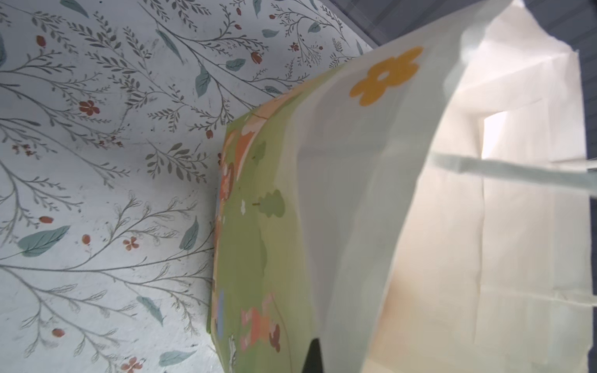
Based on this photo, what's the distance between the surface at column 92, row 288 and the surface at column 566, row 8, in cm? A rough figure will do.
74 centimeters.
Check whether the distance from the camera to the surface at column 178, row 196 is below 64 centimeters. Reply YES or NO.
YES.
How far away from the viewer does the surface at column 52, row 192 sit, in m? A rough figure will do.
0.25 meters.
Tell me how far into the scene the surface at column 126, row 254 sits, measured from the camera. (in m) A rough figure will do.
0.26 meters.
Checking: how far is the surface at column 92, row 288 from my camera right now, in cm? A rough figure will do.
24 centimeters.
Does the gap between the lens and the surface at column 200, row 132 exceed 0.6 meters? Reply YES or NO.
NO.
